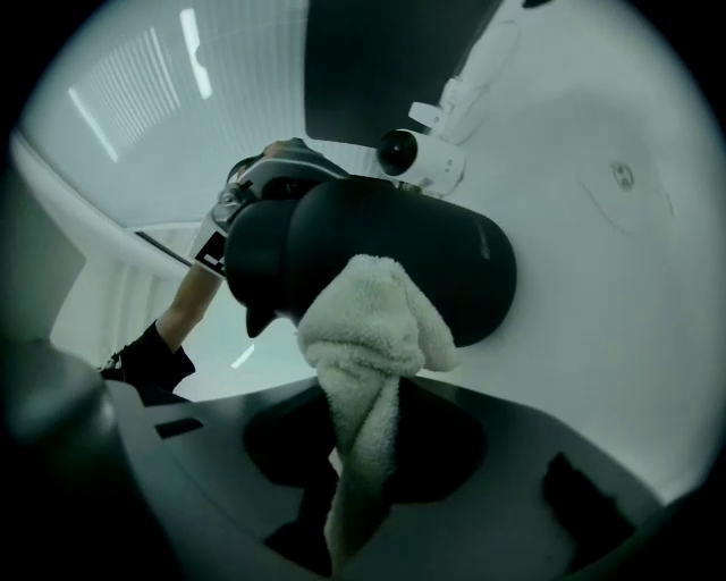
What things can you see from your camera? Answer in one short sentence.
I can see a black rounded vessel, a pale towel, a gripper, a person's arm, a white fitting with a dark round end, and a pale glossy surface.
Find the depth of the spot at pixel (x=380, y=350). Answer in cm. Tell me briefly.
Depth: 8.0 centimeters.
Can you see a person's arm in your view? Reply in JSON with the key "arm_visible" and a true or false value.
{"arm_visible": true}
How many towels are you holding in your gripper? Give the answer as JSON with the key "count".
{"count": 1}
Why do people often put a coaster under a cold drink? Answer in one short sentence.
It keeps moisture from the glass from leaving marks on the table.
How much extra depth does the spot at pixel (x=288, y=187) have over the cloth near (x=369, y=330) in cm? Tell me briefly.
Around 6.5 centimeters, I think.
